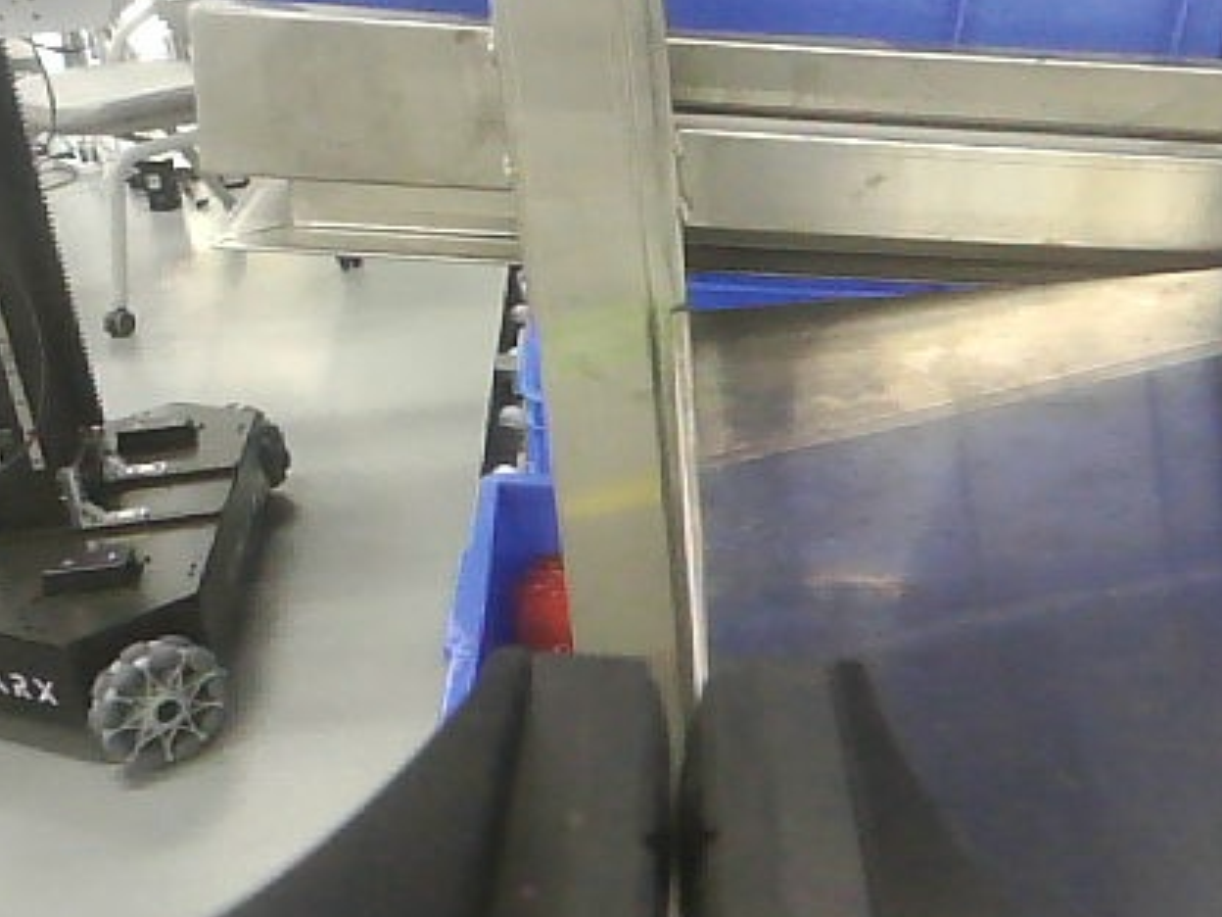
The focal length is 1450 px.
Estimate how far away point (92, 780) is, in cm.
158.2
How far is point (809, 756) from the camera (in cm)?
9.7
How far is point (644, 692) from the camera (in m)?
0.107
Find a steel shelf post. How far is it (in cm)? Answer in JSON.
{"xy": [600, 218], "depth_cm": 57.5}
